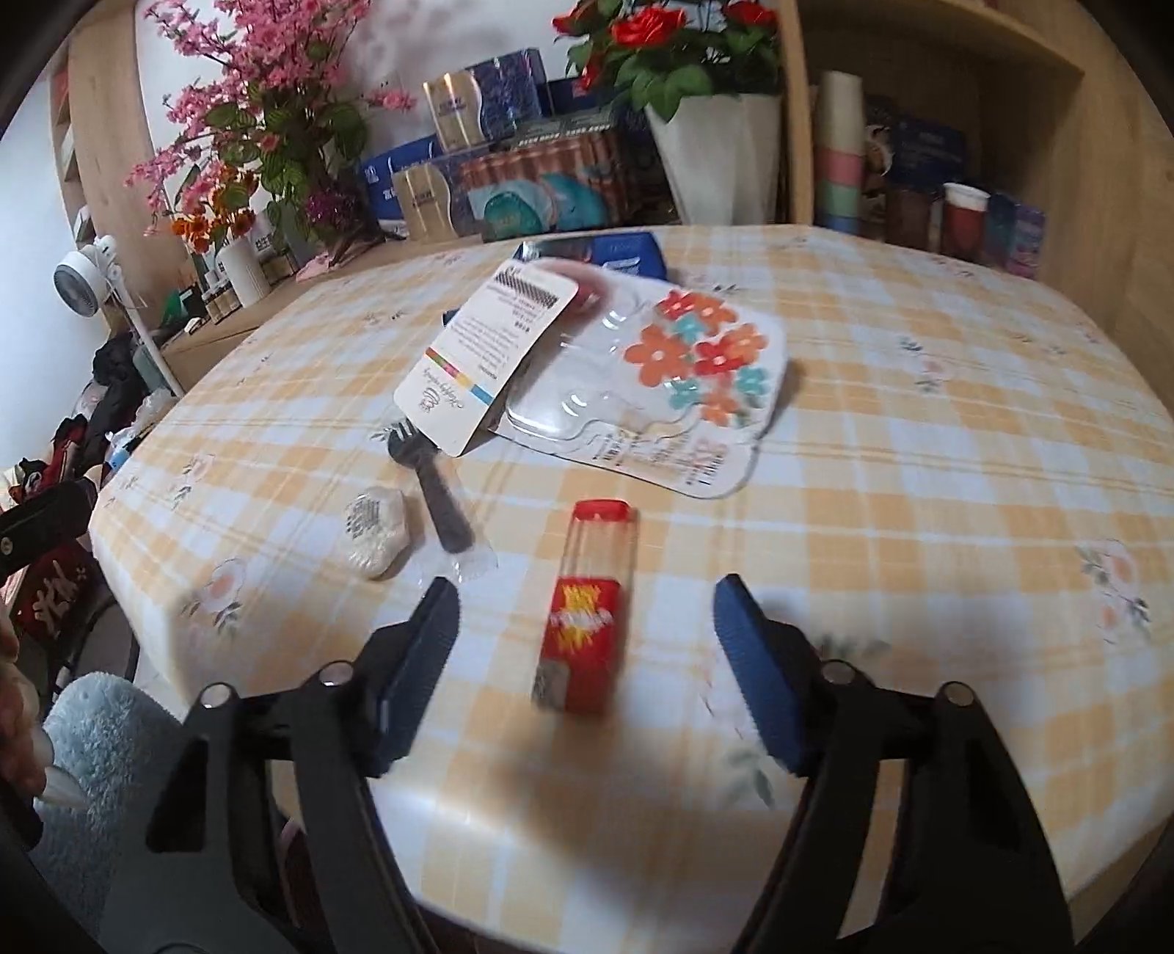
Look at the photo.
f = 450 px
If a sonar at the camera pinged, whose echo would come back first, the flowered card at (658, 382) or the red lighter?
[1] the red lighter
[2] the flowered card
[1] the red lighter

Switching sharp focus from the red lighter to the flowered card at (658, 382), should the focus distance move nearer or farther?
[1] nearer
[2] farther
[2] farther

